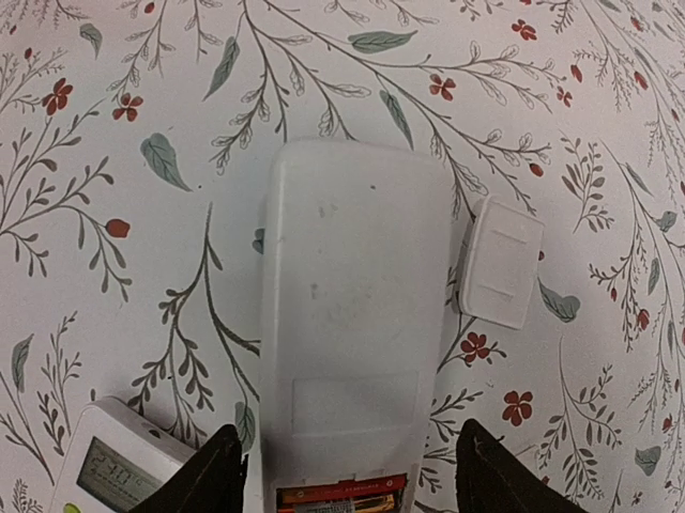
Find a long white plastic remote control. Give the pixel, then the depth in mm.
(348, 299), 97 mm
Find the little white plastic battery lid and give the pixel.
(500, 262)
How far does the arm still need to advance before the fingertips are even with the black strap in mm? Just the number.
No black strap in this image
